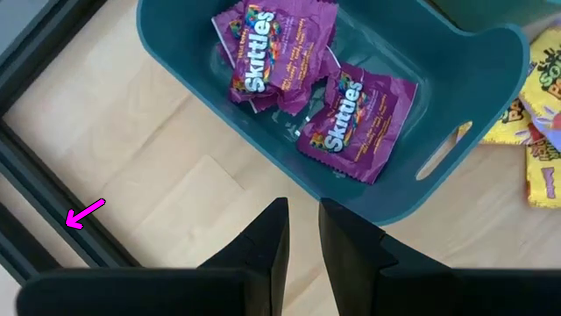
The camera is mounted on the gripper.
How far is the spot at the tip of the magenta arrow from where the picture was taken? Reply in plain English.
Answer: It's roughly 229 millimeters from the lens.
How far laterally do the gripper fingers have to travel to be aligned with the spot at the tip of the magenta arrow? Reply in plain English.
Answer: 185 millimeters left to line up with the spot at the tip of the magenta arrow.
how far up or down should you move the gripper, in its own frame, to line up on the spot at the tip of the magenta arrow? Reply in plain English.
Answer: 71 millimeters down relative to the gripper axis.
